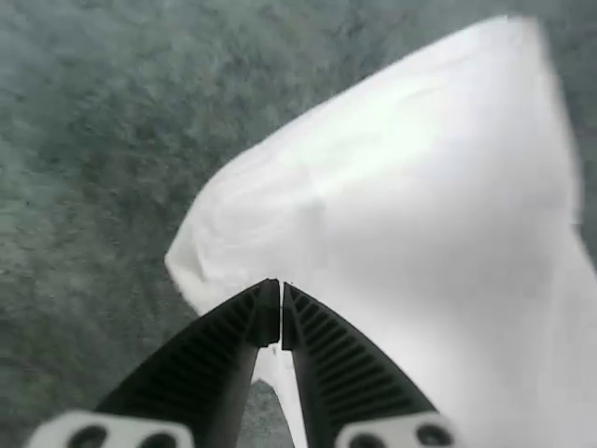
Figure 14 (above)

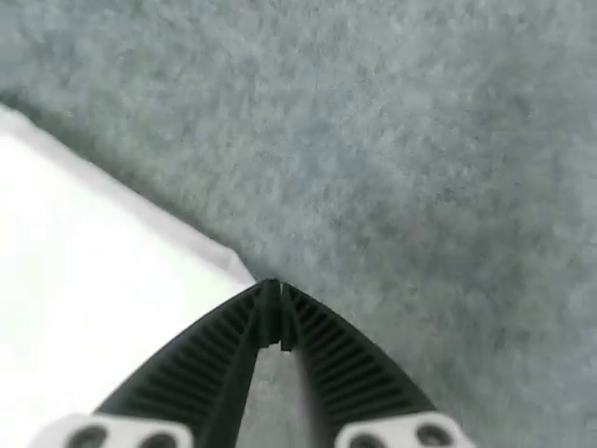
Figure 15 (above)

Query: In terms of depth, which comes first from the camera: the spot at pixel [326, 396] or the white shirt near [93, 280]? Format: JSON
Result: {"value": "spot at pixel [326, 396]"}
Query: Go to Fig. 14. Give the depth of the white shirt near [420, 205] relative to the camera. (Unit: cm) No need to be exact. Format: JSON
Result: {"value_cm": 15}
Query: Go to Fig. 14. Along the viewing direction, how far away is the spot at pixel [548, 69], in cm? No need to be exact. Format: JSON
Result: {"value_cm": 14}
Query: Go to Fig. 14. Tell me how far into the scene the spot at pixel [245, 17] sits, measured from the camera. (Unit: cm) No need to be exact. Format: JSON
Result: {"value_cm": 14}
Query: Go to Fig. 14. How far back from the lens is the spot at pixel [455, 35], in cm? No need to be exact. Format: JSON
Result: {"value_cm": 14}
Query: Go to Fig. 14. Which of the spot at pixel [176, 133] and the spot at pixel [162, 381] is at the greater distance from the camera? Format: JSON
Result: {"value": "spot at pixel [176, 133]"}
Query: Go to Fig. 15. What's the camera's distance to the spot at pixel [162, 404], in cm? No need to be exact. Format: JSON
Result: {"value_cm": 8}
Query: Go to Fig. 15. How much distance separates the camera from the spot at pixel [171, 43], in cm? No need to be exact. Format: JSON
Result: {"value_cm": 19}
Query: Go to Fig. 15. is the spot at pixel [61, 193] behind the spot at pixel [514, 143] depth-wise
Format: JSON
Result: {"value": false}
